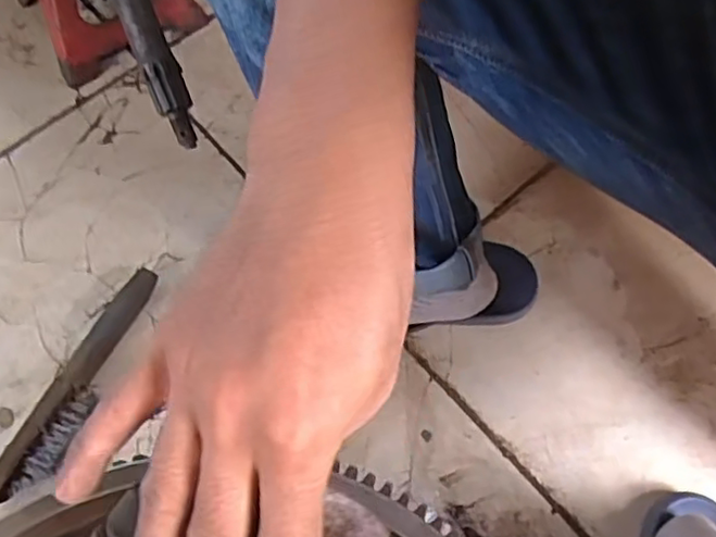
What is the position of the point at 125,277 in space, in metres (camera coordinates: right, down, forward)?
(-0.236, 0.009, 0.715)

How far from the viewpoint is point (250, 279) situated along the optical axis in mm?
209

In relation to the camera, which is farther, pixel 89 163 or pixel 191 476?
pixel 89 163

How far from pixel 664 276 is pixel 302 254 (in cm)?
58.6

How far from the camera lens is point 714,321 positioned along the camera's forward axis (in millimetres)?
666

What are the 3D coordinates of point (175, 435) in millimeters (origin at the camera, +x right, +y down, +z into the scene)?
(-56, 52, 217)

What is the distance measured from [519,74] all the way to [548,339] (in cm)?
36.9

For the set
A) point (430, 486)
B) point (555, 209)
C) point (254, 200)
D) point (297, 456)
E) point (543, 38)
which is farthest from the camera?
point (555, 209)

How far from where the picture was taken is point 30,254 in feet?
2.366

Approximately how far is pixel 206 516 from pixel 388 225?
10.4 centimetres

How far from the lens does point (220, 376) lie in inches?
8.02

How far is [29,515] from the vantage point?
0.298m

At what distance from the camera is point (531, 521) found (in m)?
0.610

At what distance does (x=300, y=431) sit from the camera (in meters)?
0.196

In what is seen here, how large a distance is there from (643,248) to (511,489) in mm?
284

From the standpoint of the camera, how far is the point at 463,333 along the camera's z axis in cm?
67.8

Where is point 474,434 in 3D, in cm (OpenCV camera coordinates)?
(10.8, 15.4, 63.7)

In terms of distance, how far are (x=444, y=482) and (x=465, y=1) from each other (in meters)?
0.430

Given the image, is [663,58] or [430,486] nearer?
[663,58]

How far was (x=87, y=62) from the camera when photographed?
78.9 cm

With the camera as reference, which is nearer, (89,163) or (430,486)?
(430,486)

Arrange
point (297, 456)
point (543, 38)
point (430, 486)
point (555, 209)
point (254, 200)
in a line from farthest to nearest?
point (555, 209) > point (430, 486) > point (543, 38) > point (254, 200) > point (297, 456)

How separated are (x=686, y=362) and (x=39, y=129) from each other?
2.364 feet
